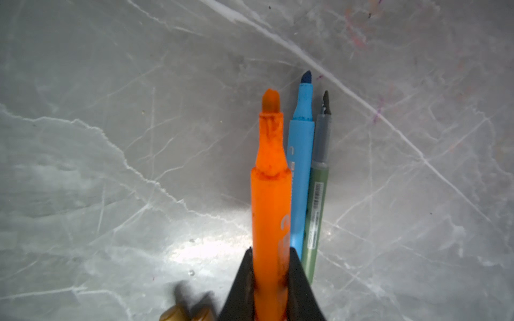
[request] For a time-of-flight sensor at the lens, would the uncapped orange pen seen at (271, 181) or the green pen seen at (316, 194) return its echo later? Answer the green pen seen at (316, 194) or the uncapped orange pen seen at (271, 181).
[reply] The green pen.
[request] Which would a lidar pulse from the camera bounce back from sooner: the uncapped blue pen seen at (300, 166) or the uncapped orange pen seen at (271, 181)?
[reply] The uncapped orange pen.
